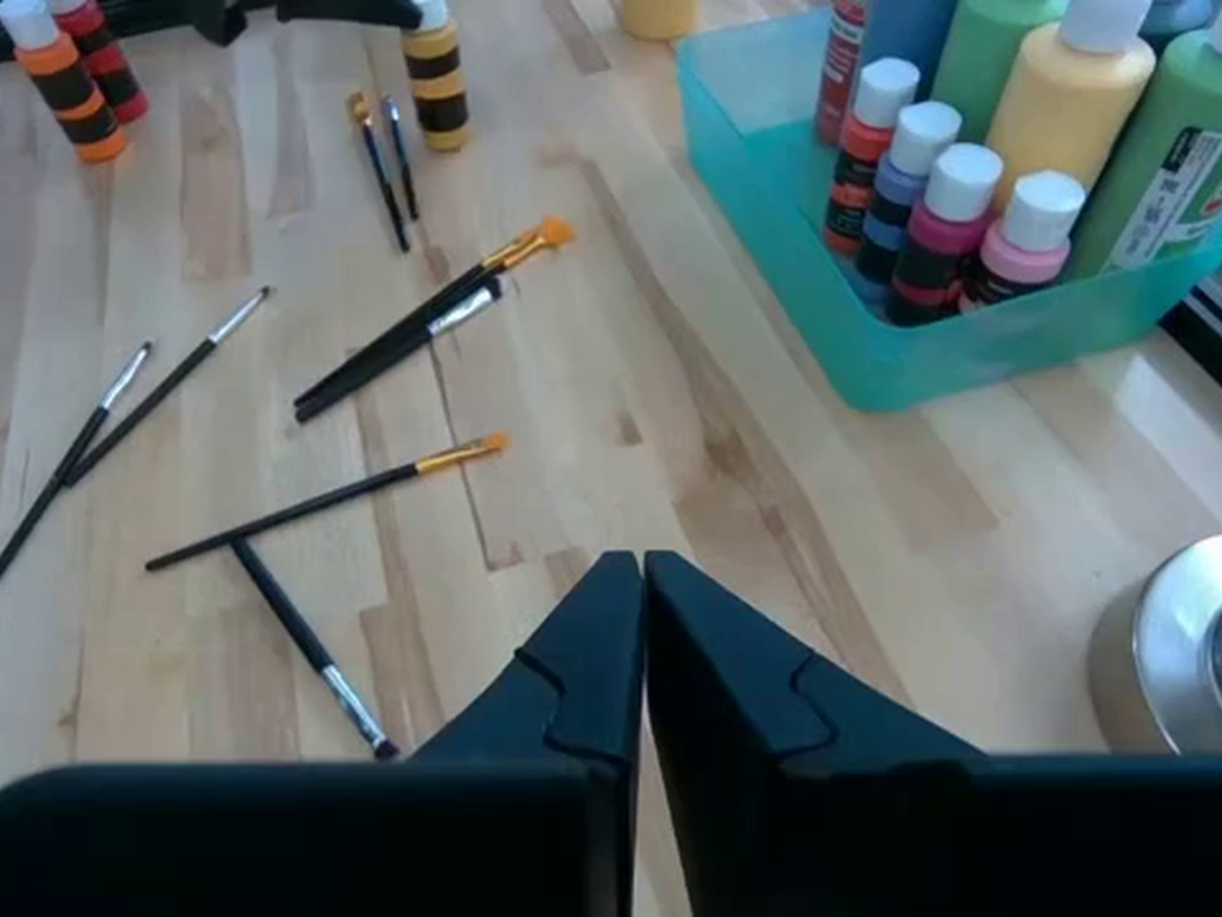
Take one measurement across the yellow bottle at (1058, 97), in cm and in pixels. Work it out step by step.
True size: about 4.8 cm
Edge pixels: (1012, 74), (1122, 129)
Size in pixels = sqrt((1122 - 1012)^2 + (129 - 74)^2) = 123 px
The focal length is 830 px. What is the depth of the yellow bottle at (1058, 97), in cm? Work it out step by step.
Depth = focal length * true size / size in pixels = 830 * 4.8 / 123 = 32.4 cm
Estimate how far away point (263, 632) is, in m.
0.35
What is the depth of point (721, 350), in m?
0.42
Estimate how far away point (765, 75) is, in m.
0.50
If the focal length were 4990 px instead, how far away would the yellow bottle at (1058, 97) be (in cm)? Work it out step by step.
Depth = focal length * true size / size in pixels = 4990 * 4.8 / 123 = 194.7 cm
